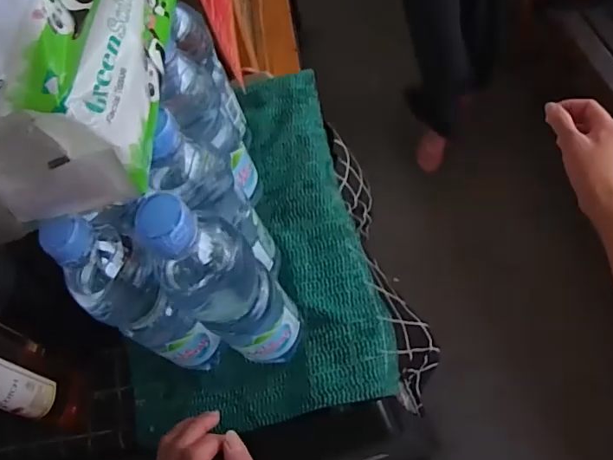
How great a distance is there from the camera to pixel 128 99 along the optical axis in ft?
0.86

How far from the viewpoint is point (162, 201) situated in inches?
11.68

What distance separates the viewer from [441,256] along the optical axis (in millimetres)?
1703

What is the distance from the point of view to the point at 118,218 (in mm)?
343

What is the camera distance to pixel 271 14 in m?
1.11

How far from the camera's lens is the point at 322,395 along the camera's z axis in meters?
0.45

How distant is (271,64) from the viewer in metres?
1.02

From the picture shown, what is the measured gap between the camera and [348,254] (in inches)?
20.88

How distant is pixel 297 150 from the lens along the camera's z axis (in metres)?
0.59

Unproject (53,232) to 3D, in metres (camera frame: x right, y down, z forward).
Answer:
(-0.159, 0.006, 0.303)
